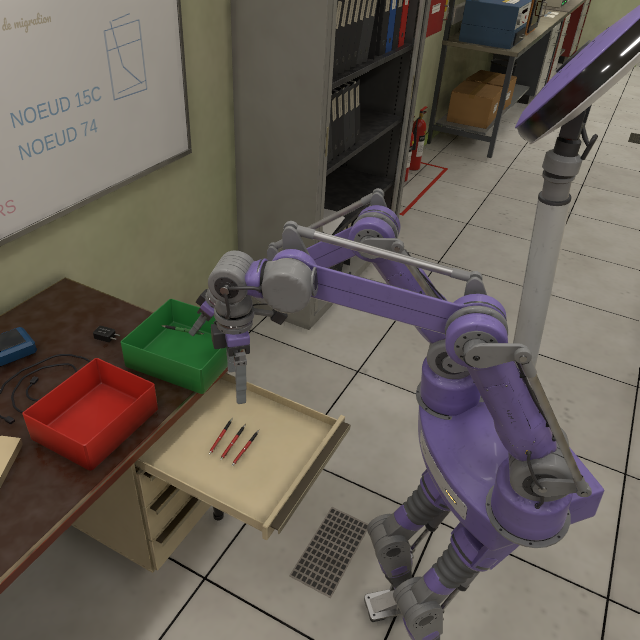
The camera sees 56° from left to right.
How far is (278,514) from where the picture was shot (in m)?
1.399

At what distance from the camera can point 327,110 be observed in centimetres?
248.6

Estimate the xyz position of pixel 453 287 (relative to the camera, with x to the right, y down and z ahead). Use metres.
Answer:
(0.776, -0.189, 3.490)

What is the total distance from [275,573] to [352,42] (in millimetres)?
2171

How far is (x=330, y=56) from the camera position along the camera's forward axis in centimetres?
235.9

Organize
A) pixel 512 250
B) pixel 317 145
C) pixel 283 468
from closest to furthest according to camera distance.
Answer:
1. pixel 283 468
2. pixel 317 145
3. pixel 512 250

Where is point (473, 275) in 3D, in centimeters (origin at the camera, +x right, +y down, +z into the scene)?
(25.3, -7.3, 98.9)

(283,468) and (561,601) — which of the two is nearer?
(283,468)

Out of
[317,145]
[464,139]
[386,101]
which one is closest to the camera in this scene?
[317,145]

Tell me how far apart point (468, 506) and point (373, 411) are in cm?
136.0

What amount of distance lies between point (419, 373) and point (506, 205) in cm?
211.3

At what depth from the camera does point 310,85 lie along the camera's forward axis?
2.386 metres

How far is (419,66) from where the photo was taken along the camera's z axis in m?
3.297

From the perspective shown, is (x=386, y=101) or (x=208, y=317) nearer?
(x=208, y=317)

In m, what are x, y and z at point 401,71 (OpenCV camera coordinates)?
(0.448, -1.366, 3.301)

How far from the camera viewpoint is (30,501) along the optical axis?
1.326 m

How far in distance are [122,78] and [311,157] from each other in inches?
33.31

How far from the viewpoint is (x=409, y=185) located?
462.2 centimetres

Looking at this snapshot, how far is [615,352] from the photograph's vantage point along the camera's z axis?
3079mm

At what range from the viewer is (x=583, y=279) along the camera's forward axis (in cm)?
364.2

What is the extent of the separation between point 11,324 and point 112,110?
769 millimetres

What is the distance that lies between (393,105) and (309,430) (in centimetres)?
237.3
